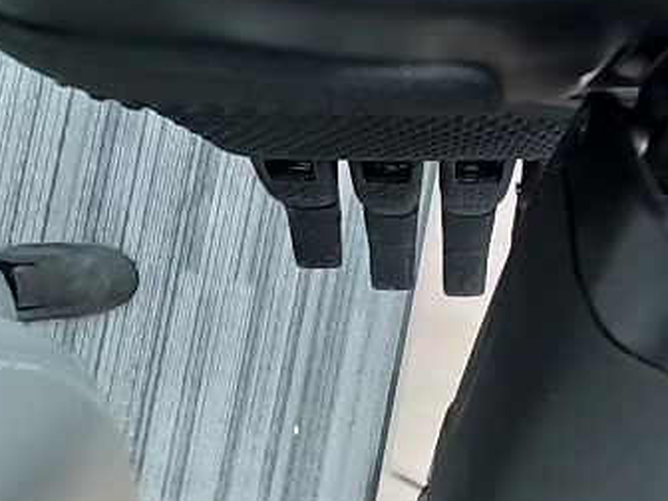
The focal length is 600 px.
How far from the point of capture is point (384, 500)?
714 mm

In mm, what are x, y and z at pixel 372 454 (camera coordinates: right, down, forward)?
(50, 251, 741)

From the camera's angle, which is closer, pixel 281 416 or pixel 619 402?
pixel 619 402

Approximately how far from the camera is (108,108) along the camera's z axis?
0.59 metres

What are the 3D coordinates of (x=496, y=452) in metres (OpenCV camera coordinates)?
(0.017, 0.022, 0.062)

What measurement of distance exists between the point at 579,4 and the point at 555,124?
39mm

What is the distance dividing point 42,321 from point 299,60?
1.922 ft

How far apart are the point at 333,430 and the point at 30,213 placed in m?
0.38

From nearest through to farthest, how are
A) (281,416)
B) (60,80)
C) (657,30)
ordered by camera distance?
(657,30) → (60,80) → (281,416)

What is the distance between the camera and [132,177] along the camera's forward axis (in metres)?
0.60

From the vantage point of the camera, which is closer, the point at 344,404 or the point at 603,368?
the point at 603,368

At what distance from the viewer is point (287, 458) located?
694mm

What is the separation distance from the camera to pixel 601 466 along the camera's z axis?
57 mm

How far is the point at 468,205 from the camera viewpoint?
14.6cm

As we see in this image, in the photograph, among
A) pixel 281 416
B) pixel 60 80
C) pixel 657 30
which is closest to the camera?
pixel 657 30

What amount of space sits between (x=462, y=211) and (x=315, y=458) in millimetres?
615

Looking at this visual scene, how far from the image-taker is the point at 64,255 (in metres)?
0.56

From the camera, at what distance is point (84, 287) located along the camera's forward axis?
0.56 m

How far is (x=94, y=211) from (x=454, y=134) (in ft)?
1.82

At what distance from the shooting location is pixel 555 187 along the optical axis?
0.06 m

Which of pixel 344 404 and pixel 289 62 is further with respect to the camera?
pixel 344 404

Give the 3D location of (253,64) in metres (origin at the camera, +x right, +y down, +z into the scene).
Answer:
(-0.007, -0.017, 0.058)

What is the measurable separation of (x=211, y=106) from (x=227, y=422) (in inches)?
24.91
